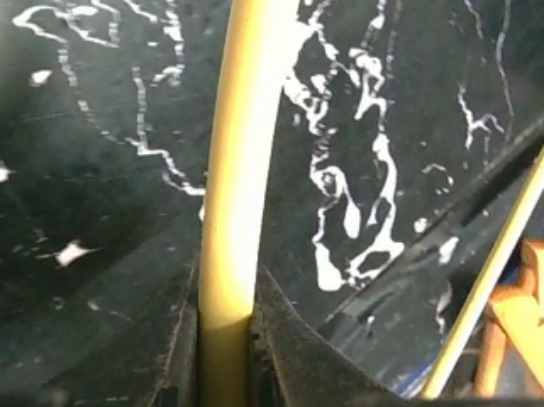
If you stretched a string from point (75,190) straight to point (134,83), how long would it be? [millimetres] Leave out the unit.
27

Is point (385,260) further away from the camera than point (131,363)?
yes

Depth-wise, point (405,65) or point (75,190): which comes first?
point (75,190)

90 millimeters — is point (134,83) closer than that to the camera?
no

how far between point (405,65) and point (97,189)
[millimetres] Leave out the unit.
103

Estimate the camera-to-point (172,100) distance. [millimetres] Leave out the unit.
149

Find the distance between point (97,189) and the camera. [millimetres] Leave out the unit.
146

